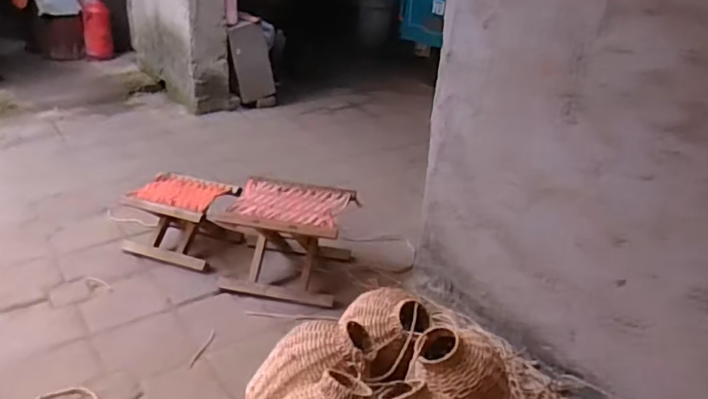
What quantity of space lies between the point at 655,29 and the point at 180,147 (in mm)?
2185

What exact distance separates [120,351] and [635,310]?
112.1 centimetres

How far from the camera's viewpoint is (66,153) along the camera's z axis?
2.424 metres

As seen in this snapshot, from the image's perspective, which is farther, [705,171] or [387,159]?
[387,159]

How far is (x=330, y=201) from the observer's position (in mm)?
1624

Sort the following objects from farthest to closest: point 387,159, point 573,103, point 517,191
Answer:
point 387,159
point 517,191
point 573,103

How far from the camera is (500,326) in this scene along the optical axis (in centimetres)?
148.1

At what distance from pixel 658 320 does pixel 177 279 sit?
1.202 m

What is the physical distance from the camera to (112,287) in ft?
5.169

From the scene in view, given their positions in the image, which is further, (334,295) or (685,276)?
(334,295)

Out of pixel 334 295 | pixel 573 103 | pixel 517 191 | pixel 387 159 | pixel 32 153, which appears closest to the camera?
pixel 573 103

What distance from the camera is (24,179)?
7.211ft

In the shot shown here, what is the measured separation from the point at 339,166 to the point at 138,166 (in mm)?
925

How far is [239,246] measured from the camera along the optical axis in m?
1.830

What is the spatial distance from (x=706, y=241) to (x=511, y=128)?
1.465ft

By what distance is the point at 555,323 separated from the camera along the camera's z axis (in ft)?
4.367

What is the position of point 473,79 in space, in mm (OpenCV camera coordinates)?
(278, -278, 1333)

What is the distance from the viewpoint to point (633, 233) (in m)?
1.104

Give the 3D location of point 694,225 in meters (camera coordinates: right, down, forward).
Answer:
(0.598, 0.046, 1.011)

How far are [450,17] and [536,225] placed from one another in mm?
523

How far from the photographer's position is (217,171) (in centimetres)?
252.0

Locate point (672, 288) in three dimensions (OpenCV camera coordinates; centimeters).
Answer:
(59.0, 16.4, 106.6)

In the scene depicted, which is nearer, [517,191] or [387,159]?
[517,191]
